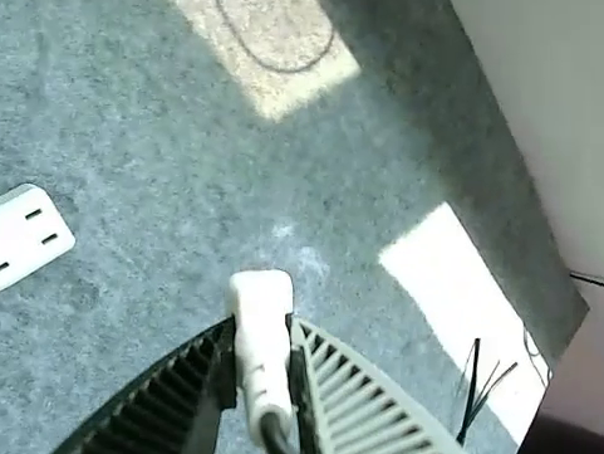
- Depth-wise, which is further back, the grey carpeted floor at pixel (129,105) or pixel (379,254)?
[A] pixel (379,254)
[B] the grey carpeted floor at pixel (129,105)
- A
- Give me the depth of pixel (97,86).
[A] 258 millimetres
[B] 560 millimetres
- A
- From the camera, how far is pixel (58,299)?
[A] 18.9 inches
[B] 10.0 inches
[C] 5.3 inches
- B
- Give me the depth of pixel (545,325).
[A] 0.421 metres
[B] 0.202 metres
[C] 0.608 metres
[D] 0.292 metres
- C
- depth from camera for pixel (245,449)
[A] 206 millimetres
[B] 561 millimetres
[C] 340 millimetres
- C
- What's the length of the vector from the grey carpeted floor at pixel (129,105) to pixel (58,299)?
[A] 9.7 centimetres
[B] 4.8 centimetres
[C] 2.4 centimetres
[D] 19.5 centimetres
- A
